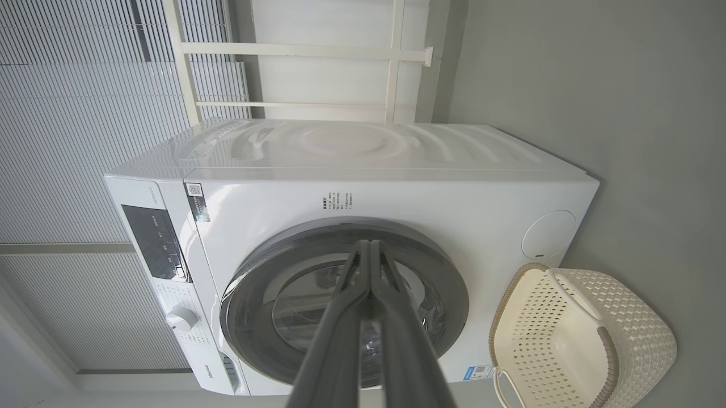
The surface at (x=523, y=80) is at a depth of 66.6 cm.
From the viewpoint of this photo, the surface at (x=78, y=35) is 95.2 cm away.
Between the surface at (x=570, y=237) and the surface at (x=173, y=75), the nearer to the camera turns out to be the surface at (x=570, y=237).
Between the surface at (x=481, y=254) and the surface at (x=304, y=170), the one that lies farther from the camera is the surface at (x=481, y=254).
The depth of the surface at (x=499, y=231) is 47.7 cm.
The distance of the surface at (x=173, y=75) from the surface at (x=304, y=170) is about 97.1 cm.
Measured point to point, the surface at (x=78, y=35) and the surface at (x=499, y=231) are 150.0 cm apart.
